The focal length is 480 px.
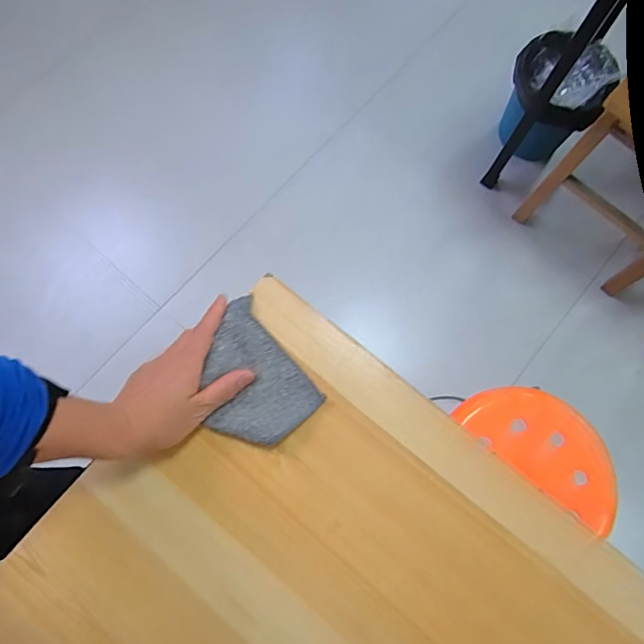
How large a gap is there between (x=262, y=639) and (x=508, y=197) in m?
1.202

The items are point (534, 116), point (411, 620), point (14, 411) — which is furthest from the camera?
point (534, 116)

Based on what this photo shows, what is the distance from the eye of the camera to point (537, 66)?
114.6cm

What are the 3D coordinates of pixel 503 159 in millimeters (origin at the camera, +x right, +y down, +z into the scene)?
(460, -411, 1206)

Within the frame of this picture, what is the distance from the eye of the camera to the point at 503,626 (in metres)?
0.404

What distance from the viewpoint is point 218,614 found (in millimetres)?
407

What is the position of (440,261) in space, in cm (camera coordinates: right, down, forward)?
(31.1, -15.9, 125.1)

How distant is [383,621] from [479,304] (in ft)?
3.096

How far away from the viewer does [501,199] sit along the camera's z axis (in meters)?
1.272

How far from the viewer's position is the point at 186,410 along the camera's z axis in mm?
413

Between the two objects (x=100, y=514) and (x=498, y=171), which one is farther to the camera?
(x=498, y=171)

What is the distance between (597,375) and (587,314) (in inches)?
6.11

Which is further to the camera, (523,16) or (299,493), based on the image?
(523,16)

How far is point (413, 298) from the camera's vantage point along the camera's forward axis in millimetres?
1254

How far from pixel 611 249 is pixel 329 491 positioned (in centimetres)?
113.8

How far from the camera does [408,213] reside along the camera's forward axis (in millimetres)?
1267

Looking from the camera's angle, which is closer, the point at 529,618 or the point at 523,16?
the point at 529,618

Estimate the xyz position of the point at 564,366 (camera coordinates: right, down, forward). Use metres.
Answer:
(0.591, 0.108, 1.163)

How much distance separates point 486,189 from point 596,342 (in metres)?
0.479

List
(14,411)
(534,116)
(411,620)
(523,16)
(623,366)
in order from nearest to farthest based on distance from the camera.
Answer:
(14,411), (411,620), (534,116), (623,366), (523,16)

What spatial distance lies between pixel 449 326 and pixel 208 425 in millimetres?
914

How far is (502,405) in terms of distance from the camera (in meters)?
0.742

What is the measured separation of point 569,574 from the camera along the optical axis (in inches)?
16.16
